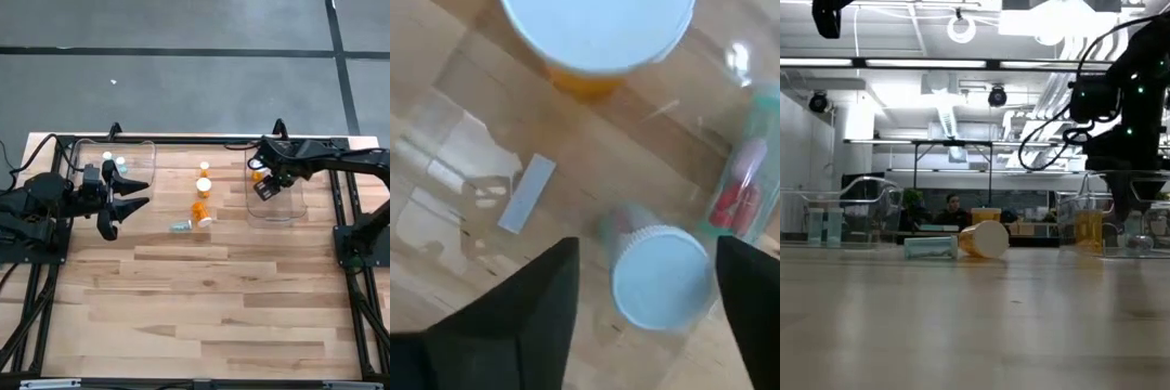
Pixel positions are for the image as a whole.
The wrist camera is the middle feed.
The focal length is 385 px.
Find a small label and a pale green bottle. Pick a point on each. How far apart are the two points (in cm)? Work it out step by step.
Small label: at (526, 191), depth: about 15.3 cm
Pale green bottle: at (765, 167), depth: about 16.4 cm
Gap across the image: about 10.0 cm
Depth gap = 16.4 - 15.3 = 1.1 cm
Total distance = sqrt(gap across the image^2 + depth gap^2) = sqrt(10.0^2 + 1.1^2) = 10.1 cm
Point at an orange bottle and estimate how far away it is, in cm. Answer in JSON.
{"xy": [598, 19], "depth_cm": 8.2}
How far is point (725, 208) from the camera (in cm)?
15.9
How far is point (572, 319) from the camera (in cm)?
9.5
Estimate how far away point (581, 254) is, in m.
0.159
